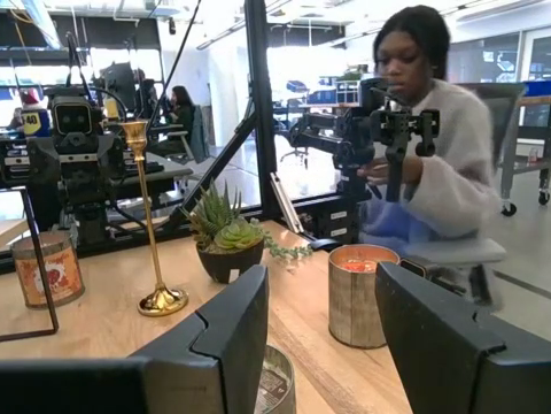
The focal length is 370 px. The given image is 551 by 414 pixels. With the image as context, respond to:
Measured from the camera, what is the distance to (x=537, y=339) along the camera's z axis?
61 mm

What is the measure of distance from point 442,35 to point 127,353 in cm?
83.2

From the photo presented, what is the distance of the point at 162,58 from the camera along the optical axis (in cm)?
436.3

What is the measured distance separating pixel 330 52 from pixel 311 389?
4.290 meters

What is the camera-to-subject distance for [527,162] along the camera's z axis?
307.8cm

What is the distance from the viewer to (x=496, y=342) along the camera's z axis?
0.197 ft

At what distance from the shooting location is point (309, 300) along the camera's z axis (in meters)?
0.487

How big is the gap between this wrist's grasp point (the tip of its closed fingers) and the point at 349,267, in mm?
303

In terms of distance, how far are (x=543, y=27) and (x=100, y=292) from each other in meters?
5.321

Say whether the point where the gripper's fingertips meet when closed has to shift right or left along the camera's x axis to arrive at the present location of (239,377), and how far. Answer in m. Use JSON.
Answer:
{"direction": "left", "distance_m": 0.020}

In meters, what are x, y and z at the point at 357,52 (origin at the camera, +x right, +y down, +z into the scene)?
(0.927, -1.741, 4.175)

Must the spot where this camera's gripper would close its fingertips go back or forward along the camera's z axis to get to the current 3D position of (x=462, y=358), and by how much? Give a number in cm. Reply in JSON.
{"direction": "back", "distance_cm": 4.7}

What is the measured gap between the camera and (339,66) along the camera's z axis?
4.178 m

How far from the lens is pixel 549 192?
10.973ft

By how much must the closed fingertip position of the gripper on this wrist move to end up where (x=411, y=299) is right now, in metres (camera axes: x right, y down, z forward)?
(0.017, 0.000, -0.028)

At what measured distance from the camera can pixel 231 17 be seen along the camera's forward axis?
406.3 cm

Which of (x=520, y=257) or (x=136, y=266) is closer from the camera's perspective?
(x=136, y=266)

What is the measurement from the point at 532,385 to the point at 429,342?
0.027 meters

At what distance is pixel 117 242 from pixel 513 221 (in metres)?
2.889

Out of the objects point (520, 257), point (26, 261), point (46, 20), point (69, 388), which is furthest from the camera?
point (46, 20)

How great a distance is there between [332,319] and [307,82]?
4001mm

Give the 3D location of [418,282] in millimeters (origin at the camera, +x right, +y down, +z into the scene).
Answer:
(34, 18, 88)

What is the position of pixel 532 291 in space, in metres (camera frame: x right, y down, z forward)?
(1.263, 0.415, 1.777)

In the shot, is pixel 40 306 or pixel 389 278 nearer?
pixel 389 278

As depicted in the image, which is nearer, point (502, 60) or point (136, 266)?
point (136, 266)

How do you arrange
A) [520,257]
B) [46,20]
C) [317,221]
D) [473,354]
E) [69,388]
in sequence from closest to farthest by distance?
[69,388]
[473,354]
[317,221]
[520,257]
[46,20]

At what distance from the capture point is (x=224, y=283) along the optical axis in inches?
21.57
